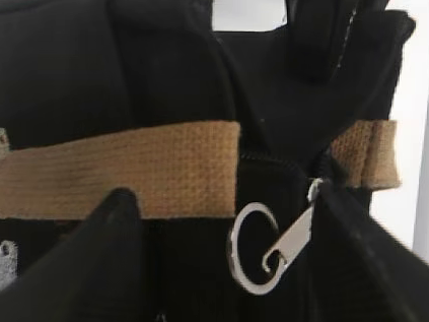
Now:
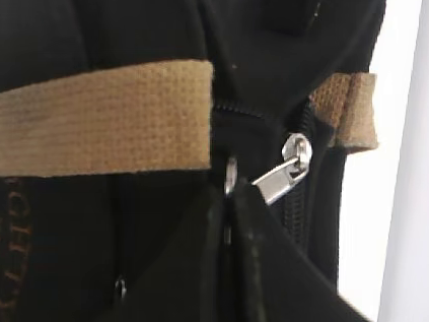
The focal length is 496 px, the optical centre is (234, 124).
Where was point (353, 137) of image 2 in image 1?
[377, 179]
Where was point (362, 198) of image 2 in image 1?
[401, 231]
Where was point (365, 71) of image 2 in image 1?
[386, 119]
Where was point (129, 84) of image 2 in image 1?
[166, 141]
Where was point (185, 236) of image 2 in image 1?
on the gripper
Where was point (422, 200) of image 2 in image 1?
out of view
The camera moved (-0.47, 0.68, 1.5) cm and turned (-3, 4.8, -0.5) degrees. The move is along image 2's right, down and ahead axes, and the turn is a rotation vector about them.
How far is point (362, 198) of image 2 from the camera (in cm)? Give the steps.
In image 1: (401, 231)
Lens distortion: small
Corrected for the turn = (401, 231) rotated by (3, -4.8, 0.5) degrees = (354, 203)
Shift in x = 354 - 362 = -8 px, too small to triangulate
Estimated depth ≈ 45.7 cm
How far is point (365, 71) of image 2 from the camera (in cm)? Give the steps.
In image 1: (386, 119)
Lens distortion: small
Corrected for the turn = (386, 119) rotated by (3, -4.8, 0.5) degrees = (342, 94)
Shift in x = 342 - 365 = -23 px
Pixels from centre = 342 - 234 = 108 px
Depth = (focal length × move right - pixels from centre × move ahead) / shift = (496 × (-0.47) - 108 × 1.5) / (-23) = (-233.12 - 162) / (-23) = -395.12 / (-23) = 17.2 cm
